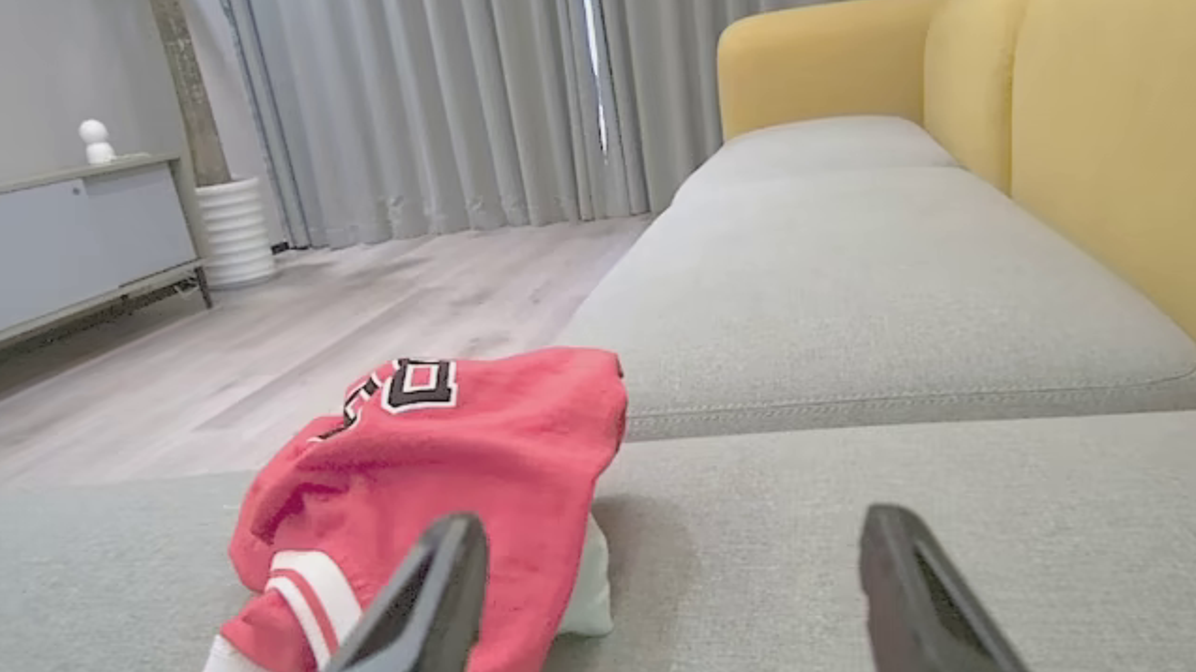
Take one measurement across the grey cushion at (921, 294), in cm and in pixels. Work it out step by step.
Actual span ≈ 49.8 cm
Edges: (577, 314), (1127, 283)
Span in the image = sqrt((1127 - 577)^2 + (314 - 283)^2) = 551 px
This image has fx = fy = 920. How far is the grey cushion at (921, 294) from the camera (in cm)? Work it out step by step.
Depth = focal length * actual span / span in the image = 920 * 49.8 / 551 = 83.2 cm
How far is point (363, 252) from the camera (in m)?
3.810
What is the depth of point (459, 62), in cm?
373.1
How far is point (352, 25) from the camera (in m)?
3.723
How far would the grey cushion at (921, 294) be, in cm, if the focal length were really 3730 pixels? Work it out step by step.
Depth = focal length * actual span / span in the image = 3730 * 49.8 / 551 = 337.1 cm
